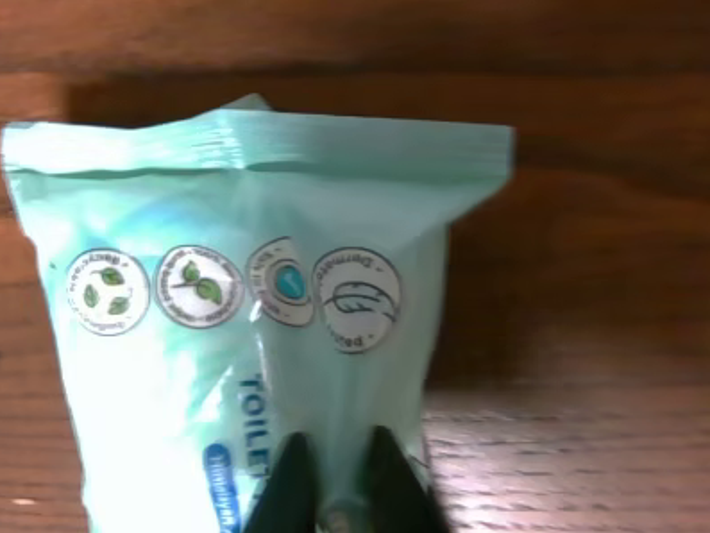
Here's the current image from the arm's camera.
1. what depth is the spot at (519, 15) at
9.8 cm
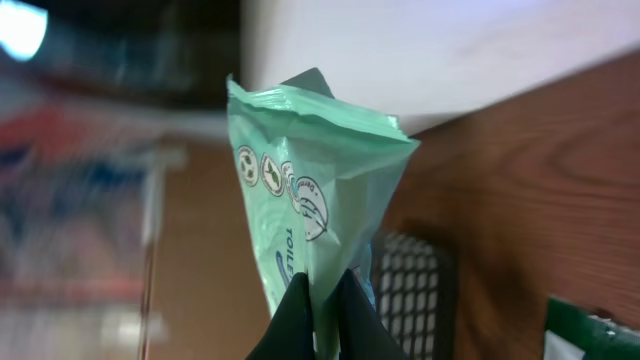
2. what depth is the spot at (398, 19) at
29.8 cm
